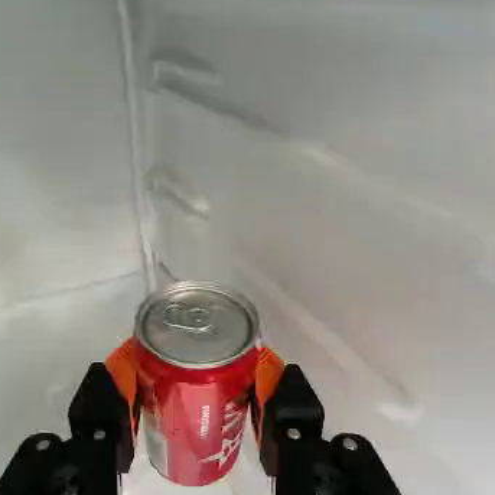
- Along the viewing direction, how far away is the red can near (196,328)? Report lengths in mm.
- Estimated at 145 millimetres.
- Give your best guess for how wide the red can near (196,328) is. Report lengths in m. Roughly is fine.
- About 0.05 metres across.
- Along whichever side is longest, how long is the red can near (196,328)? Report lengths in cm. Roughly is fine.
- Around 11 centimetres long.
